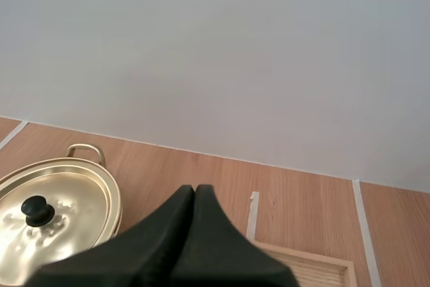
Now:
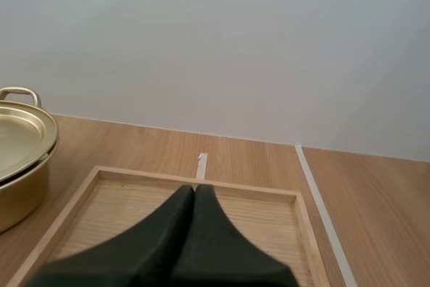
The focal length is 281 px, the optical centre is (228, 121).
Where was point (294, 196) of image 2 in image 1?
[345, 267]
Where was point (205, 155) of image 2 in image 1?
[257, 194]
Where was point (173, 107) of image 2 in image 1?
[227, 139]
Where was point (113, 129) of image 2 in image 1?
[170, 157]
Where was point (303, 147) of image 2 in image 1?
[361, 182]
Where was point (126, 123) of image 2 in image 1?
[182, 148]
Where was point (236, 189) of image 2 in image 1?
[286, 253]
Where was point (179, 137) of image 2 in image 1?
[232, 168]
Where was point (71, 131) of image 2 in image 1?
[133, 160]
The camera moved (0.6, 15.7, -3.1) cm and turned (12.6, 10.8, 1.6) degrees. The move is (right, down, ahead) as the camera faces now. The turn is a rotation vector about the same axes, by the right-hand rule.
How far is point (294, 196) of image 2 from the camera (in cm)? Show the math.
In image 1: (345, 267)
Lens distortion: small
With the camera's turn undone = (345, 267) rotated by (-12.6, -10.8, -1.6) degrees = (304, 341)
Disparity in y = 341 - 196 = 145 px
Pixels from centre = 341 - 121 = 220 px
Depth = (focal length * move down - pixels from centre * move ahead) / disparity = (281 * 15.7 - 220 * (-3.1)) / 145 = (4411.7 - (-682)) / 145 = 5093.7 / 145 = 35.1 cm
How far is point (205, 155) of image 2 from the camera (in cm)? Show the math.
In image 1: (257, 194)
Lens distortion: small
With the camera's turn undone = (257, 194) rotated by (-12.6, -10.8, -1.6) degrees = (207, 265)
Disparity in y = 265 - 155 = 110 px
Pixels from centre = 265 - 121 = 144 px
Depth = (focal length * move down - pixels from centre * move ahead) / disparity = (281 * 15.7 - 144 * (-3.1)) / 110 = (4411.7 - (-446.4)) / 110 = 4858.1 / 110 = 44.2 cm
